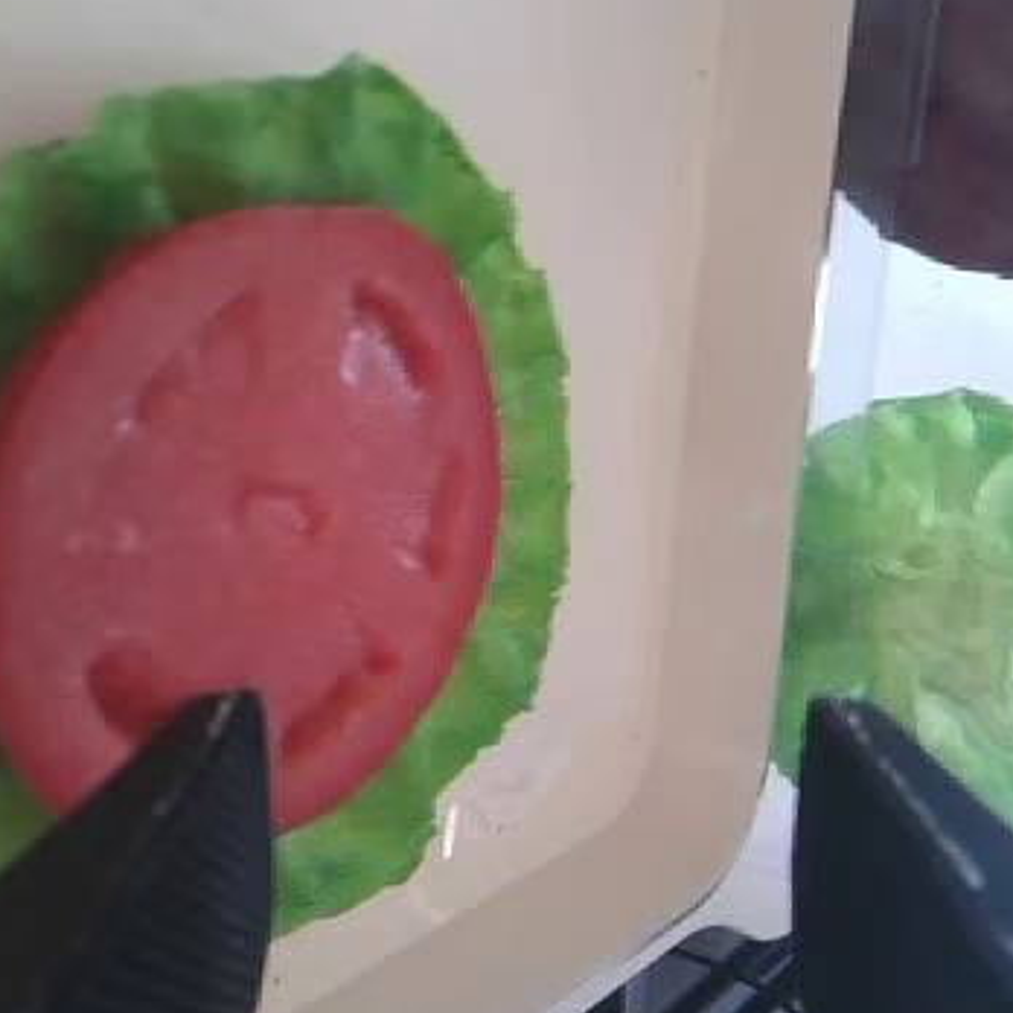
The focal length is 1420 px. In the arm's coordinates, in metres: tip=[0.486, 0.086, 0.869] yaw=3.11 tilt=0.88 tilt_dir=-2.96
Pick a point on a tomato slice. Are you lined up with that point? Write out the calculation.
Tomato slice: pixel (234, 505)
Where the gripper would land, going straight down: (126, 609)
Offset right in the image ≈ 0.016 m
Offset up in the image ≈ 0.009 m
Image right, in the arm's axes = (cos(yaw), sin(yaw)) = (cos(3.11), sin(3.11)) = (-1.000, 0.032)
Image up, in the arm's axes = (-sin(yaw), cos(yaw)) = (-0.032, -1.000)
Move = offset right × image right + offset up × image up = 0.016 × (-1.000, 0.032) + 0.009 × (-0.032, -1.000) = (-0.016, -0.008) m
Target = tip + move = (0.486, 0.086) + (-0.016, -0.008) = (0.470, 0.078) m
Distance to move = √((-0.016)² + (-0.008)²) = 0.018 m
Lined up (within 0.02 m)? 0.018 < 0.02, so yes
